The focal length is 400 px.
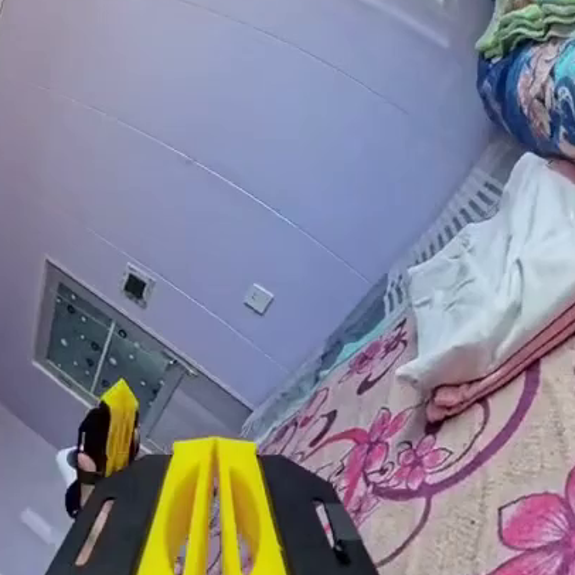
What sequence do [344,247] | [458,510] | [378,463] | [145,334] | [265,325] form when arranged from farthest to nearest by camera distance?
[145,334] → [265,325] → [344,247] → [378,463] → [458,510]

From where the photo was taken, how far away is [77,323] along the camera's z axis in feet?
6.912

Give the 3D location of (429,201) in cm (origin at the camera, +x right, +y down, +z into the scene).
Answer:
(46.9, -30.5, 134.7)

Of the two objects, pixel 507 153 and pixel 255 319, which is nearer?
pixel 507 153

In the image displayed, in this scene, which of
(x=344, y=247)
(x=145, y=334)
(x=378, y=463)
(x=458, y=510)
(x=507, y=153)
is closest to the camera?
(x=458, y=510)

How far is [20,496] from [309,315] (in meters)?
2.546

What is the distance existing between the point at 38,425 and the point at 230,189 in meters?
2.500

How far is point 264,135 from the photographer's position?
1.455 metres

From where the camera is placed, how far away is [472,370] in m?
0.357

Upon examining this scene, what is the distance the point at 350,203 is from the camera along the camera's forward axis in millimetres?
1439

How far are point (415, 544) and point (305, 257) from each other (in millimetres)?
1342

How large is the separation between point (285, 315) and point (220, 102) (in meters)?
0.859

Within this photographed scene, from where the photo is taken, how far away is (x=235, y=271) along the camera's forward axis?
1676 mm

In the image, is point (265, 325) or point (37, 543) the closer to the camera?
point (265, 325)

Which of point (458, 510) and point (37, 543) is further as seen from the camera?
point (37, 543)

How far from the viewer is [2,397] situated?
270.6 cm

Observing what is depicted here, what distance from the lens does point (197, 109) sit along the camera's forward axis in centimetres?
148.5

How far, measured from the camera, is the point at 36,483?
2.384 meters

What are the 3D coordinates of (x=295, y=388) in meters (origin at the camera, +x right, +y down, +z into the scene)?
(0.032, 0.360, 1.425)

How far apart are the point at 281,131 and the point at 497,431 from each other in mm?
1323

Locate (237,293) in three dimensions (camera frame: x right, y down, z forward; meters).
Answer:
(-0.210, 0.024, 1.713)

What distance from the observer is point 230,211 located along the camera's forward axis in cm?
159.2

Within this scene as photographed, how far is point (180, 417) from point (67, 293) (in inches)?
37.70
